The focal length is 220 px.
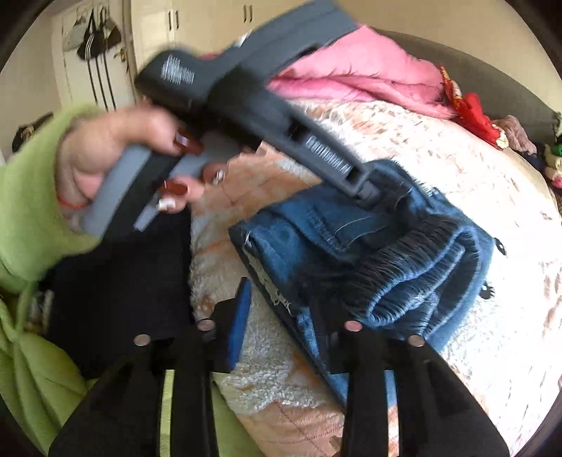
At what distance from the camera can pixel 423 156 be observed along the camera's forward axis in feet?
1.023

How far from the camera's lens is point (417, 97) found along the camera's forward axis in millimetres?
613

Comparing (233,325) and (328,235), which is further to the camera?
(328,235)

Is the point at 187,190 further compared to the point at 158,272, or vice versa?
the point at 158,272

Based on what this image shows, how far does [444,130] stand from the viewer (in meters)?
0.410

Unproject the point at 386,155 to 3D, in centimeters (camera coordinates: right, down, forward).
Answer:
(17.3, -12.2, 30.1)

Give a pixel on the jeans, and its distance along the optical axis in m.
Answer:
[351,253], 0.141 m

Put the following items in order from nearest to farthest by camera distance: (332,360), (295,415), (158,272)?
(332,360) → (295,415) → (158,272)

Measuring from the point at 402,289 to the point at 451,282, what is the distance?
0.065m

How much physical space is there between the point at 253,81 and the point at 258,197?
16.9cm

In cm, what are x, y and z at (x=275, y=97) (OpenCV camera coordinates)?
(-0.1, -5.2, 7.2)

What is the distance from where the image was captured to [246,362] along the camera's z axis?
0.477ft

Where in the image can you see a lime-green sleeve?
(28, 197)

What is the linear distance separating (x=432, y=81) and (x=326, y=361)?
1179 millimetres

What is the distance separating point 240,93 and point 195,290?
0.626 ft

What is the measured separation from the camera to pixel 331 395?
0.115 meters

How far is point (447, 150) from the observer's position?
14.34 inches

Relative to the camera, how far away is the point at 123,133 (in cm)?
6.8

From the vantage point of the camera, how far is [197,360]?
0.193 feet
